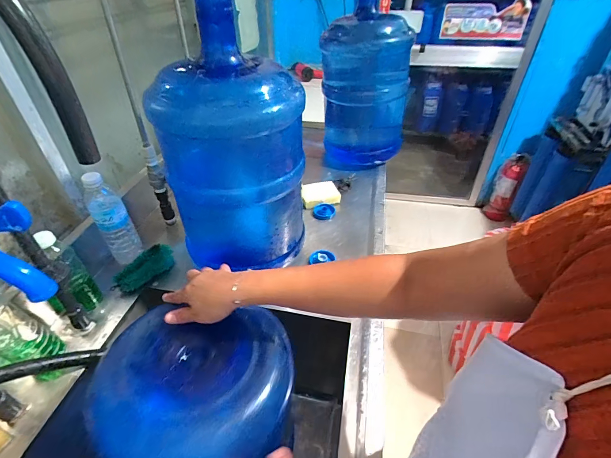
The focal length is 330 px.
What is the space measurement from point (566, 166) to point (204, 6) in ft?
6.060

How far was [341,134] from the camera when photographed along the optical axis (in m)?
1.080

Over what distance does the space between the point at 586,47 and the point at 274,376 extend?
7.197 feet

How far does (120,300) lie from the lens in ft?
2.144

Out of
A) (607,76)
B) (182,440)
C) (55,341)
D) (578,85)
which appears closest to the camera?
(182,440)

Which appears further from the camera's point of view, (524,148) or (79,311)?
(524,148)

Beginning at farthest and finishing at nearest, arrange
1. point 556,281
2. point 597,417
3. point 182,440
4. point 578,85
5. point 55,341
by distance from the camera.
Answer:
point 578,85, point 55,341, point 182,440, point 556,281, point 597,417

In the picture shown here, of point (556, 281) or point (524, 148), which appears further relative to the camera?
point (524, 148)

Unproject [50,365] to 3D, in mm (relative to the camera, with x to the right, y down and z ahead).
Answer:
(-391, 210, 503)

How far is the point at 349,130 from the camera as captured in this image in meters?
1.046

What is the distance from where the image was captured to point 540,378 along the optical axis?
22.5 centimetres

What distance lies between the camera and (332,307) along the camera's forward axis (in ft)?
1.360

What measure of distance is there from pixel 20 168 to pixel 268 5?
145.1cm

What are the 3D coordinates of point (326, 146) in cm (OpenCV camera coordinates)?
(7.1, -27.8, 110.4)

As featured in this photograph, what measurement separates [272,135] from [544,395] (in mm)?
424

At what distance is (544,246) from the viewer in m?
0.269

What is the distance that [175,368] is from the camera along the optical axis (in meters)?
0.409

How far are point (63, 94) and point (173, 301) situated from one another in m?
0.308

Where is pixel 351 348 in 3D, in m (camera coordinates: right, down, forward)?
(0.081, 0.213, 0.584)

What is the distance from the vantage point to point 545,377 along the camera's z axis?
222 millimetres

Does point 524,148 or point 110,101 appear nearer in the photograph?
point 110,101

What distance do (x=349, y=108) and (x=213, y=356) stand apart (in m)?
0.756

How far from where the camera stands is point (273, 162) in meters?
0.521
